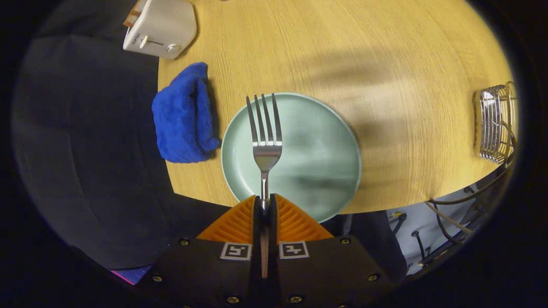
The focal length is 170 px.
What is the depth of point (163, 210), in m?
0.574
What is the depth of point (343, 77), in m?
0.206
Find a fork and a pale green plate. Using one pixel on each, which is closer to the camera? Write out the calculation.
Fork: pixel (265, 147), depth: about 13.7 cm
Pale green plate: pixel (315, 173), depth: about 21.9 cm
Comparison: 13.7 < 21.9
Closer to the camera: fork
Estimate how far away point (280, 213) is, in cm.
10.9
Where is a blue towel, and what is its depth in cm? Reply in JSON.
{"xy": [180, 105], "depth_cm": 26.0}
